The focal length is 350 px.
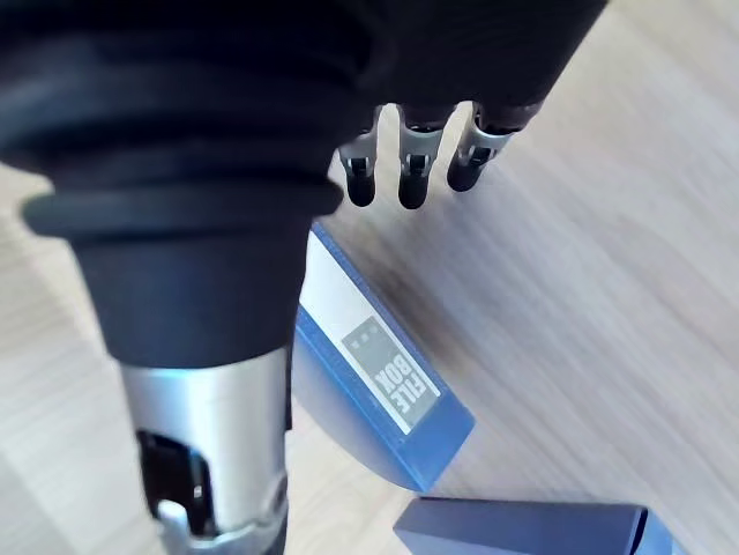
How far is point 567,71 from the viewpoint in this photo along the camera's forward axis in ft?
0.39

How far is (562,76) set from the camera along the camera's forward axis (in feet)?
0.40

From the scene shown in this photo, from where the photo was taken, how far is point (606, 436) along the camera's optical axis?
0.18m

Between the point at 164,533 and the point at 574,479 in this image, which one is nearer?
the point at 164,533

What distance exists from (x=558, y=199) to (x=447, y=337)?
0.10 m

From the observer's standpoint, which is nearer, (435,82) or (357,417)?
(435,82)

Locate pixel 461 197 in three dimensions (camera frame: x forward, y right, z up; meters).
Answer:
(0.164, 0.048, 0.044)

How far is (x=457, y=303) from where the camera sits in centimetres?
19.5

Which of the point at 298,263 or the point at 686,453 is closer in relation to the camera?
the point at 298,263

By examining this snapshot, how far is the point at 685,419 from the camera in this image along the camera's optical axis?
146 millimetres

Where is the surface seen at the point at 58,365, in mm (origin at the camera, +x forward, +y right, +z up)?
(311, -272, -69)

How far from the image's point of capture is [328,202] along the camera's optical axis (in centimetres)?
5.8

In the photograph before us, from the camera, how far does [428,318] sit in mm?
214

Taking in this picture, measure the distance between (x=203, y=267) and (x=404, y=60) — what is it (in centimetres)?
4.9

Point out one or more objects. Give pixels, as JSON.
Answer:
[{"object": "folder", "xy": [386, 382]}]

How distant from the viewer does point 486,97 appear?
7.6 cm

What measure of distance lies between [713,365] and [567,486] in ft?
0.36

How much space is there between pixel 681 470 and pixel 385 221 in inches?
7.41
